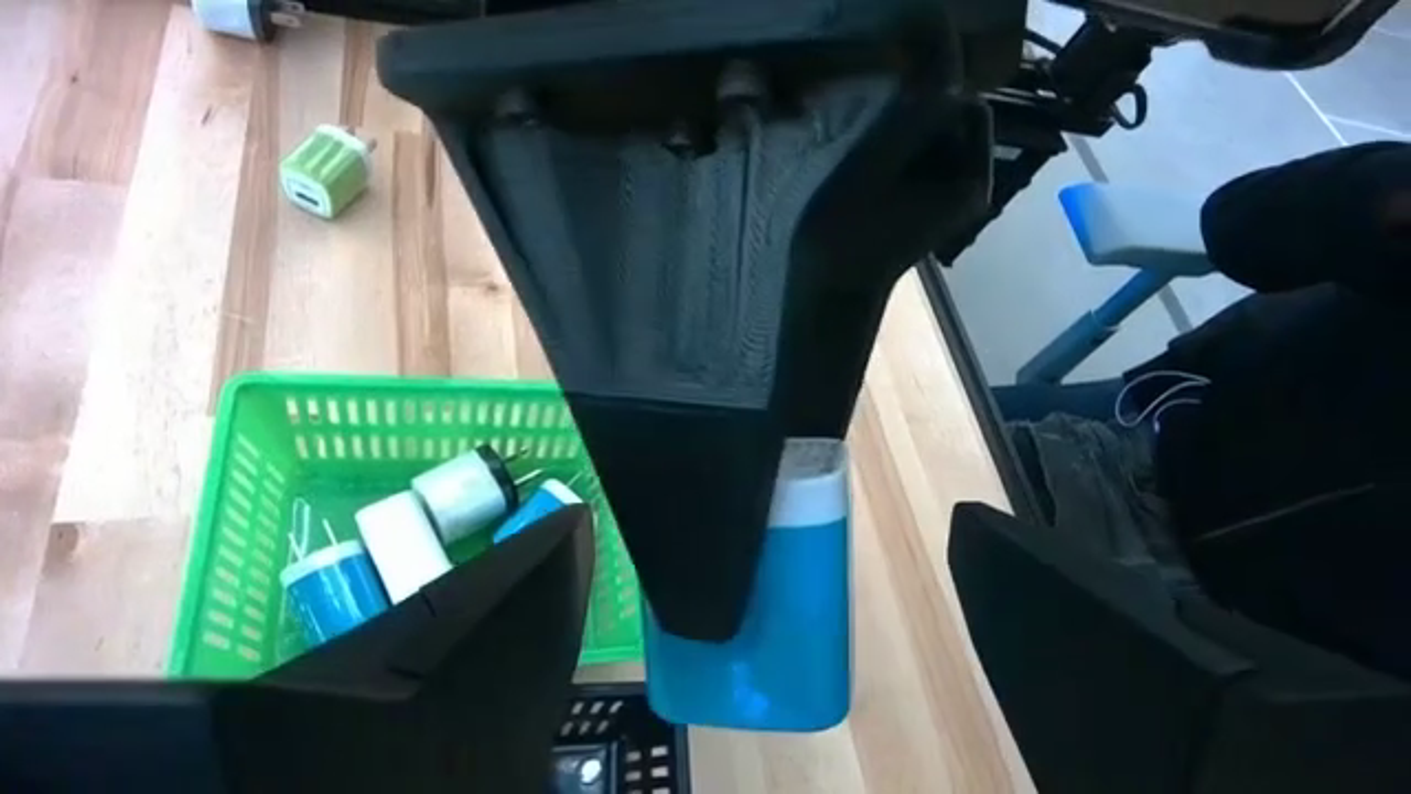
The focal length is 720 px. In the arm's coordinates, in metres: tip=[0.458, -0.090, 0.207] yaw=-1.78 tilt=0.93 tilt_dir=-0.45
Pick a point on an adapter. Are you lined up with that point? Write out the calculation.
Adapter: at (785, 594)
Spot straight below the gripper: (778, 527)
Gap right in the picture: about -0.002 m
Gap up in the picture: about -0.013 m
Picture right, in the arm's axes = (cos(yaw), sin(yaw)) = (cos(-1.78), sin(-1.78)) = (-0.208, -0.978)
Picture up, in the arm's axes = (-sin(yaw), cos(yaw)) = (0.978, -0.208)
Move = gap right * picture right + gap up * picture up = -0.002 * (-0.208, -0.978) + (-0.013) * (0.978, -0.208) = (-0.012, 0.005) m
New position = tip + move = (0.458, -0.090) + (-0.012, 0.005) = (0.446, -0.085) m
Length of the move = sqrt((-0.012)^2 + 0.005^2) = 0.013 m
Lined up (within 0.02 m)? 0.013 < 0.02, so yes
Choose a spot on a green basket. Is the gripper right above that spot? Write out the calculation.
Green basket: at (263, 508)
Spot straight below the gripper: (778, 527)
Gap right in the picture: about -0.127 m
Gap up in the picture: about 0.066 m
Picture right, in the arm's axes = (cos(yaw), sin(yaw)) = (cos(-1.78), sin(-1.78)) = (-0.208, -0.978)
Picture up, in the arm's axes = (-sin(yaw), cos(yaw)) = (0.978, -0.208)
Move = gap right * picture right + gap up * picture up = -0.127 * (-0.208, -0.978) + 0.066 * (0.978, -0.208) = (0.091, 0.110) m
New position = tip + move = (0.458, -0.090) + (0.091, 0.110) = (0.549, 0.020) m
Length of the move = sqrt(0.091^2 + 0.110^2) = 0.143 m
Lined up (within 0.02 m)? 0.143 >= 0.02, so no
